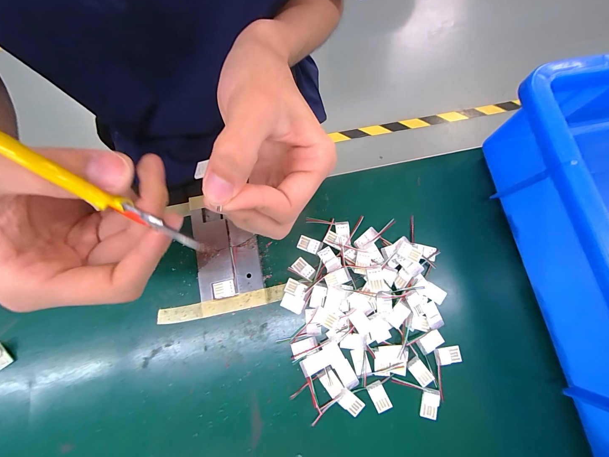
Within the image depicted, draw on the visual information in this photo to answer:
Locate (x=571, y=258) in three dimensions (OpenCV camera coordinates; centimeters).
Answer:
(16.6, 1.9, 16.8)

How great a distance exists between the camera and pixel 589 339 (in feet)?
0.554

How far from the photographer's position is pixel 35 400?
196 millimetres

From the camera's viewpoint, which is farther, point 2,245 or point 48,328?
point 48,328

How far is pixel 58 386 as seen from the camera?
0.199 m

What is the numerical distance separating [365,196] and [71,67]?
30.0cm

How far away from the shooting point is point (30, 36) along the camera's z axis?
0.217m

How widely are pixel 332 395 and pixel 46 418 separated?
21.2 cm

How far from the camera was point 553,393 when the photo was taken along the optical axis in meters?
0.201

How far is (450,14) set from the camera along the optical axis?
1277 millimetres

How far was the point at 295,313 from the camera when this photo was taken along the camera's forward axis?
21.1 centimetres

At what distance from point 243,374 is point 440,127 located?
119.0 centimetres

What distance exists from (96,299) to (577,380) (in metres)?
0.302

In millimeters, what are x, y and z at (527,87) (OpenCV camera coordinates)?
(145, -92, 174)

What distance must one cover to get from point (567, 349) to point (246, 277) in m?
0.236

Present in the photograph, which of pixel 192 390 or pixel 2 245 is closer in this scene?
pixel 2 245

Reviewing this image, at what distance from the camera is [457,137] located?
3.453 ft

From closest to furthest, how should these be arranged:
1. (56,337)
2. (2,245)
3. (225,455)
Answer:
(2,245) < (225,455) < (56,337)

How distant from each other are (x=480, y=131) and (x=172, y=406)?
3.924 ft

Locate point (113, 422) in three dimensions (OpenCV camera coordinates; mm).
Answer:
(-140, 142, 194)

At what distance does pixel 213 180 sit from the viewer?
0.418 ft

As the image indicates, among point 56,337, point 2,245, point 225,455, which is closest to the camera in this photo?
point 2,245
